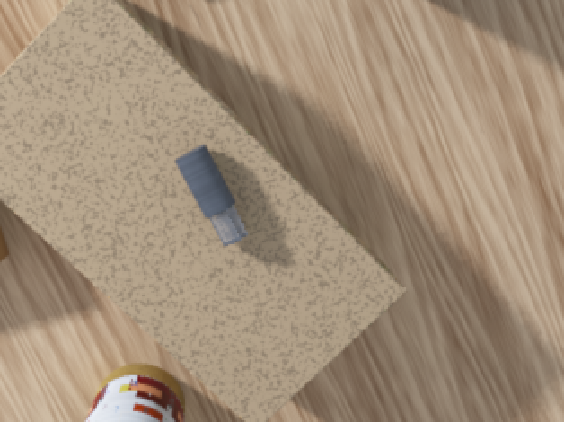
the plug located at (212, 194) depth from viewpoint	277 millimetres
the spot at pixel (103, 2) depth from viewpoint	270 millimetres
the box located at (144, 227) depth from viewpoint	292 millimetres
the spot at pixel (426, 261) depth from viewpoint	370 millimetres
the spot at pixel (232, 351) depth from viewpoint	308 millimetres
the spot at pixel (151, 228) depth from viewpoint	293 millimetres
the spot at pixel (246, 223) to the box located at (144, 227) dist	46 millimetres
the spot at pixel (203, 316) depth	303 millimetres
